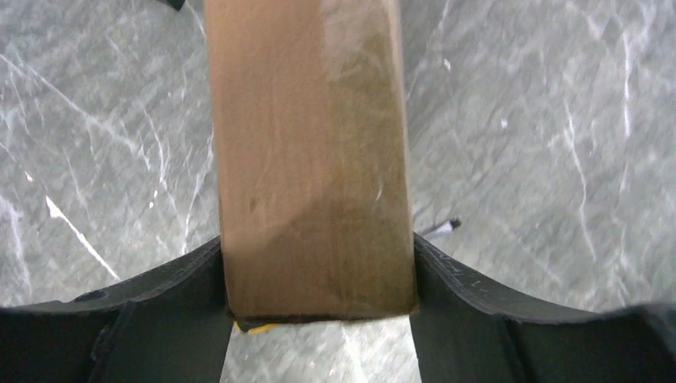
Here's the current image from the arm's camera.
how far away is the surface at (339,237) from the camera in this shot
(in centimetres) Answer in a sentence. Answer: In this image, the depth of the surface at (339,237) is roughly 10.9cm.
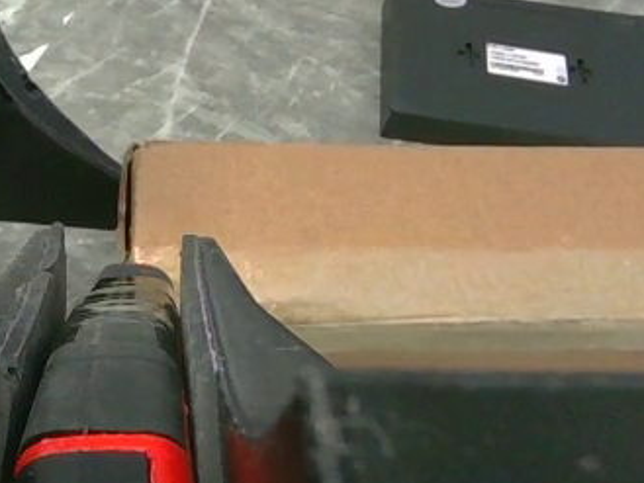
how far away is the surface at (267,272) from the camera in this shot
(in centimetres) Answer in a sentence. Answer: In this image, the depth of the surface at (267,272) is roughly 24.3cm.
